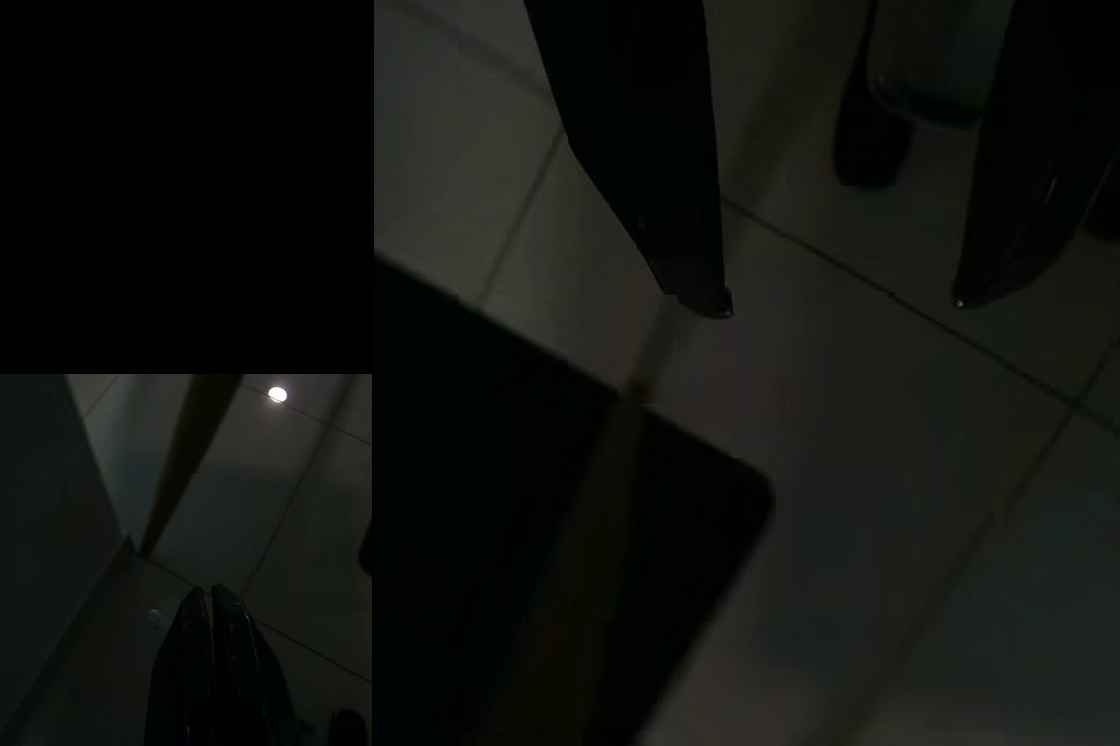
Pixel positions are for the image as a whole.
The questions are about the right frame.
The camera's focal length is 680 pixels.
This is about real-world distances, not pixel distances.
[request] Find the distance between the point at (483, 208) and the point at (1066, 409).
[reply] 64.8 cm
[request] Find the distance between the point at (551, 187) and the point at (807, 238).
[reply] 27.4 cm
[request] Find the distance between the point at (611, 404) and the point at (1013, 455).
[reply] 42.1 cm
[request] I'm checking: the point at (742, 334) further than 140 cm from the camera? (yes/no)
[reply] no
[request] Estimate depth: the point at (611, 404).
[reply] 69.9 cm
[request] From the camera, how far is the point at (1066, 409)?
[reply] 67.8 cm
